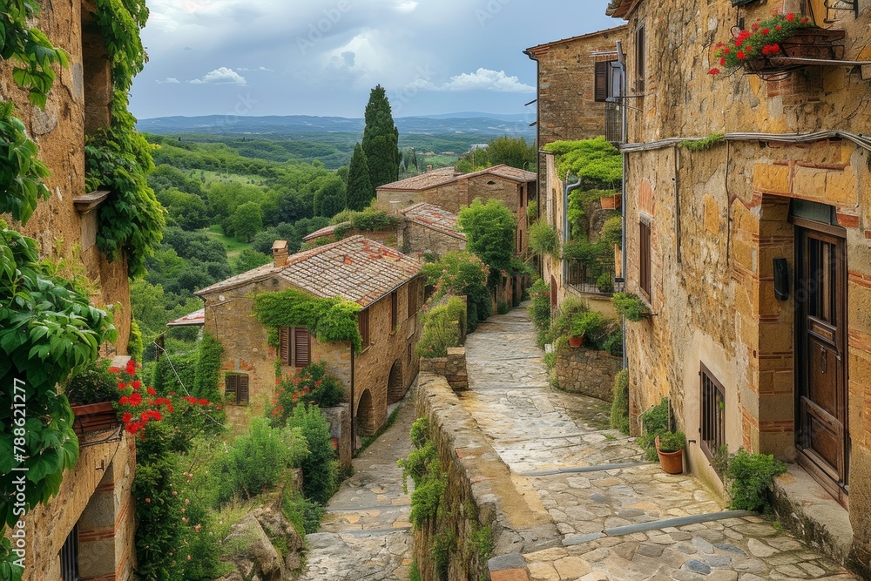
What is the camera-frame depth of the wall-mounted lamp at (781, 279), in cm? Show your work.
Edge pixels: (780, 257), (782, 300)
Physical span across the view ≈ 31.0 cm
Span in pixels = √((782 - 780)² + (300 - 257)²) = 43 px
Focal length ≈ 750 px
Depth = focal length · physical span / span in pixels = 750 · 31.0 / 43 = 540.7 cm
